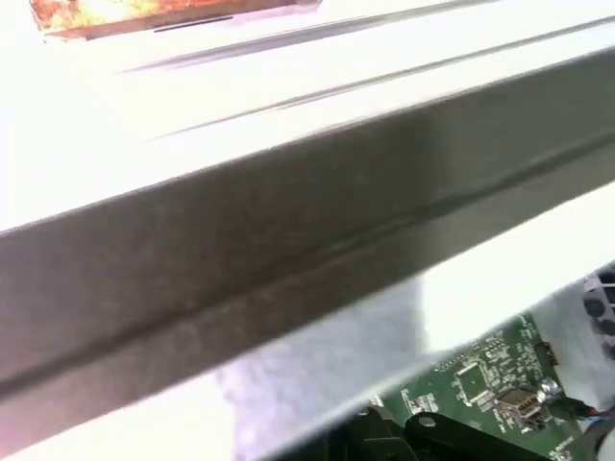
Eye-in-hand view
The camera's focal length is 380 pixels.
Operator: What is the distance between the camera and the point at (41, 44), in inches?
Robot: 7.3 inches
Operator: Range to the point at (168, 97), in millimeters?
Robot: 198 millimeters
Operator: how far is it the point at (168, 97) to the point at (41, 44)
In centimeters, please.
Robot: 6.3 centimeters
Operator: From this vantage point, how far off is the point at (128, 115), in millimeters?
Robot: 192 millimeters
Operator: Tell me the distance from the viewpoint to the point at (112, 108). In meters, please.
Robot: 0.191 meters
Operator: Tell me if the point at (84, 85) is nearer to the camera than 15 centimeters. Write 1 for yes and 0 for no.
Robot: 0
